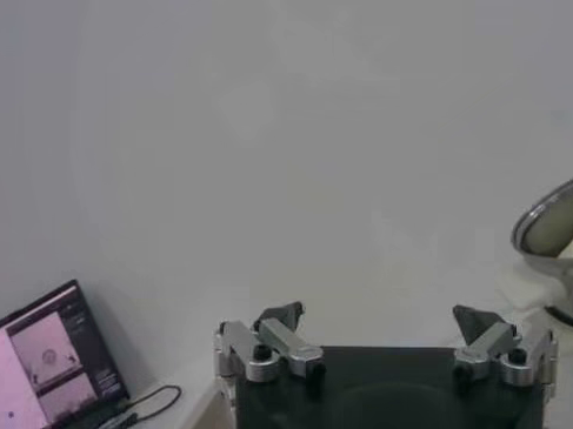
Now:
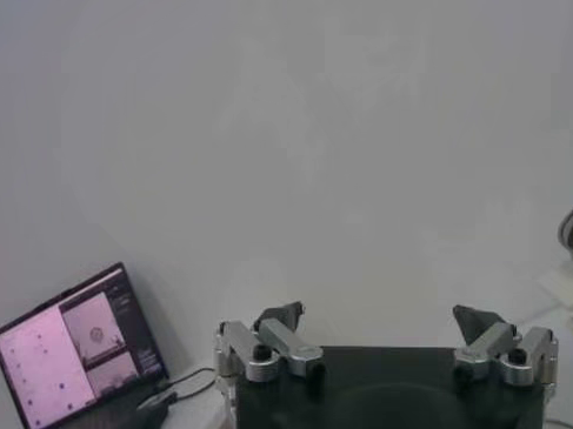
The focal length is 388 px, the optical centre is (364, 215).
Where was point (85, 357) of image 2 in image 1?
[37, 382]
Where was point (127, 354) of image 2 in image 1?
[84, 376]
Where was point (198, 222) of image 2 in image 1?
[157, 235]
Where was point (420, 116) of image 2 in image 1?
[380, 124]
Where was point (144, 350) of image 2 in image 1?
[102, 371]
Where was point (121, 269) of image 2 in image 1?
[75, 287]
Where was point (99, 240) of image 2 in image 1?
[50, 257]
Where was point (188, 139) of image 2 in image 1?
[145, 150]
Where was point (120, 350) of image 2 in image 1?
[76, 372]
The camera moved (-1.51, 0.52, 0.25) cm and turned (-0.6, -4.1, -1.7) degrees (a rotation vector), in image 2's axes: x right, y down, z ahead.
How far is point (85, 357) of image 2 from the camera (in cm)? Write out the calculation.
In image 1: (37, 382)
Lens distortion: small
Corrected for the turn = (37, 382) rotated by (0.6, 4.1, 1.7) degrees = (79, 359)
Disparity in x = 79 − 85 = -6 px, too small to triangulate
Depth by eye ≈ 80.0 cm
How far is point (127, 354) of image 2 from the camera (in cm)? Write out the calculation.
In image 1: (84, 376)
Lens distortion: small
Corrected for the turn = (84, 376) rotated by (0.6, 4.1, 1.7) degrees = (121, 356)
Disparity in x = 121 − 127 = -6 px, too small to triangulate
Depth by eye ≈ 78.5 cm
